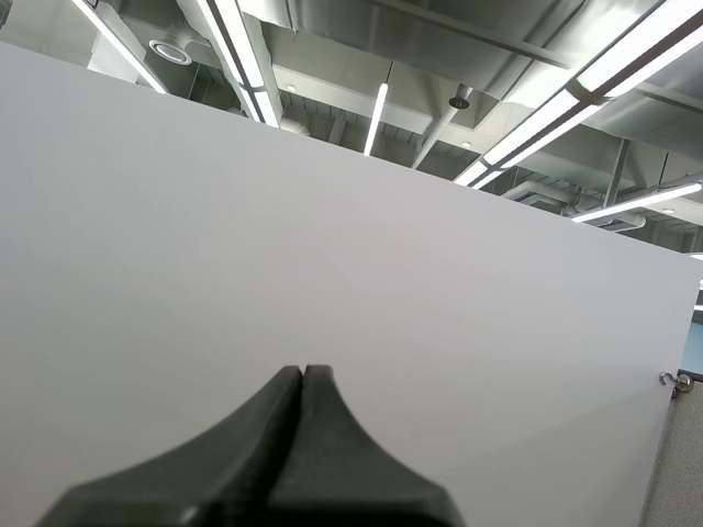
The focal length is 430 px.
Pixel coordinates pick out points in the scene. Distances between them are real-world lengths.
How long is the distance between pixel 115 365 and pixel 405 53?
2.543m

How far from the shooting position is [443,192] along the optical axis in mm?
497

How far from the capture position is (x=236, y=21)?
2.431m

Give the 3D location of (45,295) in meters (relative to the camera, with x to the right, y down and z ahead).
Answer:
(-0.358, 0.033, 0.489)

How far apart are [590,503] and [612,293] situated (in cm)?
25.7

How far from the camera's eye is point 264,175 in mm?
493

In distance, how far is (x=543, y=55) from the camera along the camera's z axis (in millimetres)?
2183

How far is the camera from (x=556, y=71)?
7.459ft

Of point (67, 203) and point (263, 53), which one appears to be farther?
point (263, 53)

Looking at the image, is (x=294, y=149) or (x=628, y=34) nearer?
(x=294, y=149)

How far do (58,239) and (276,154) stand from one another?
27.1cm

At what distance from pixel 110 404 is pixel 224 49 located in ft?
9.245

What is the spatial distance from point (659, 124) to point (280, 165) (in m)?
2.523

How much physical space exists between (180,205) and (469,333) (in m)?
0.369

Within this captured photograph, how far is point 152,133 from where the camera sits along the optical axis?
49.1cm

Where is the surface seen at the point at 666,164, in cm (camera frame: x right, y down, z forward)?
(267.3, -89.0, 361.0)

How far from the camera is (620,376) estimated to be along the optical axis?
51.2cm

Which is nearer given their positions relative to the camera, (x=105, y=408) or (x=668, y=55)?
(x=105, y=408)

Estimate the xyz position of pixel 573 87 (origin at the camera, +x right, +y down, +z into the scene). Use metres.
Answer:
(1.056, -0.869, 2.027)

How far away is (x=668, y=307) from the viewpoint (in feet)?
1.681

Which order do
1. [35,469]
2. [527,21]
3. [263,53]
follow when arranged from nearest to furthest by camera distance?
[35,469] < [527,21] < [263,53]

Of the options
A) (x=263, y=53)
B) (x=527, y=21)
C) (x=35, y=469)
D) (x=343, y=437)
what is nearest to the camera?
(x=343, y=437)

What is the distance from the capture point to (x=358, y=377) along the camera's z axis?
498mm
